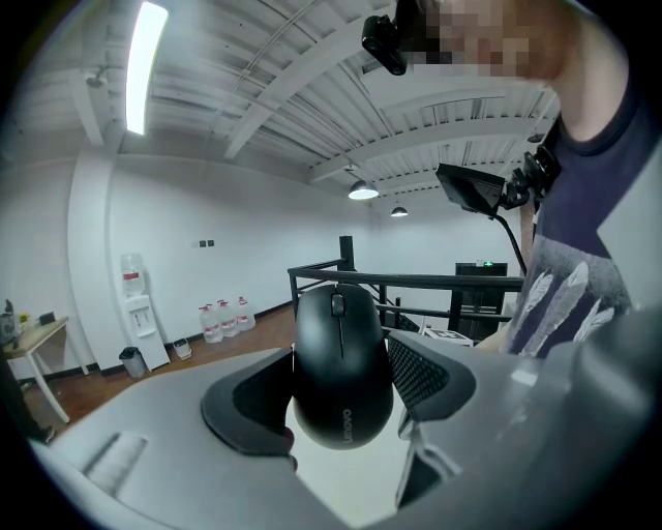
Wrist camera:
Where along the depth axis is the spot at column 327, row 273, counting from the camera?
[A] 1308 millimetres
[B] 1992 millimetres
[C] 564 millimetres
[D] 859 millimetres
A
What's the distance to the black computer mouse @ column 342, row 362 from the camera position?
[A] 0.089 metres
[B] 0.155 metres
A
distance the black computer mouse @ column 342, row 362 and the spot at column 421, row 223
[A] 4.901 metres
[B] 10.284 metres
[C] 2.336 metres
A
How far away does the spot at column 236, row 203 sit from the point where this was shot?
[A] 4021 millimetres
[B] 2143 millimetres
B
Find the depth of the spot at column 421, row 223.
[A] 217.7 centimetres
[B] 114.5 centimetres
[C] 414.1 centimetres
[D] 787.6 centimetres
C
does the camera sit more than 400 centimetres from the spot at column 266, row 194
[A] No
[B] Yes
A
